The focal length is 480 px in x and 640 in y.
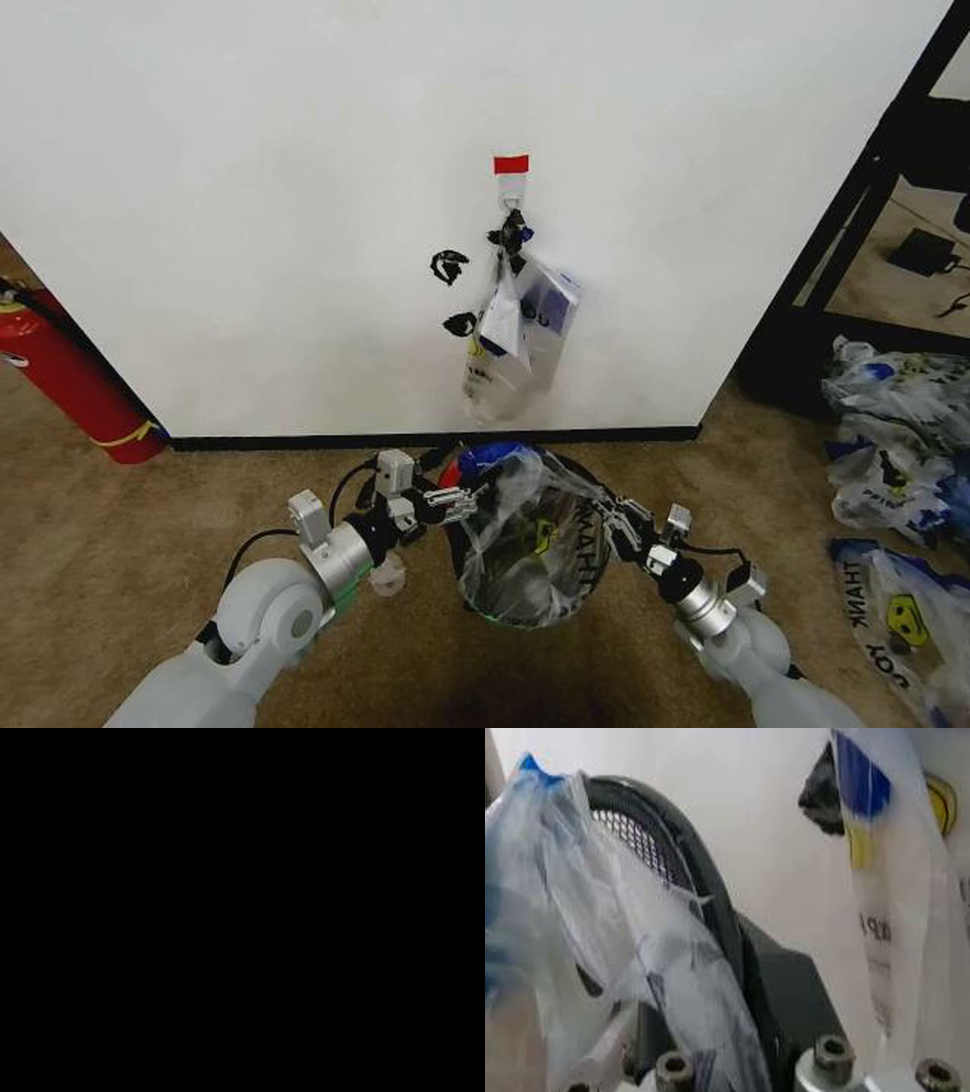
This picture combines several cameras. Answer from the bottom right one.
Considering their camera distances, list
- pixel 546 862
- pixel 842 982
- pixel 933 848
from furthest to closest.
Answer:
pixel 842 982, pixel 933 848, pixel 546 862

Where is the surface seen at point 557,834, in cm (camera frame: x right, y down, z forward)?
(-5.7, -1.9, 15.5)

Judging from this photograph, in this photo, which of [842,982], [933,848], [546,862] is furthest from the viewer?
[842,982]

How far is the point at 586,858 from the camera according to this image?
14.9cm

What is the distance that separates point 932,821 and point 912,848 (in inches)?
1.24

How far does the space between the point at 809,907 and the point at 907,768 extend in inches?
8.10

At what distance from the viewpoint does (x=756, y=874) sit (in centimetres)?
55.8

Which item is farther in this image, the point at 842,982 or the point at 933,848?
the point at 842,982

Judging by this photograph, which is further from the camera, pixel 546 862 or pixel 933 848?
pixel 933 848

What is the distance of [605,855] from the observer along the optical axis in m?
0.144

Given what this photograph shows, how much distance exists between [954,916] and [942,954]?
21 mm

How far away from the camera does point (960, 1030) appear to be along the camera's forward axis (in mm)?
351

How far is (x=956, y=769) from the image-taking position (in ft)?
1.288

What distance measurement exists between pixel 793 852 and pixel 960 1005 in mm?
215

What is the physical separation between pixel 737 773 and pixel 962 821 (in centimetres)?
23.0

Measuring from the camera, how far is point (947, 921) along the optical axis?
335 mm

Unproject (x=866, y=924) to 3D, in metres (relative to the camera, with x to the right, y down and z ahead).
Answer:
(0.120, 0.011, 0.445)

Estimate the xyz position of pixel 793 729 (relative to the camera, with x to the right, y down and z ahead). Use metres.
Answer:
(0.061, -0.131, 0.483)

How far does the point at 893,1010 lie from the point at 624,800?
338 mm

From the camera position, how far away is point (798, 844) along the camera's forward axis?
1.677 ft

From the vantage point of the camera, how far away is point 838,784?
0.425 meters

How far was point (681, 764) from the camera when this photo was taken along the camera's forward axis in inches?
23.58
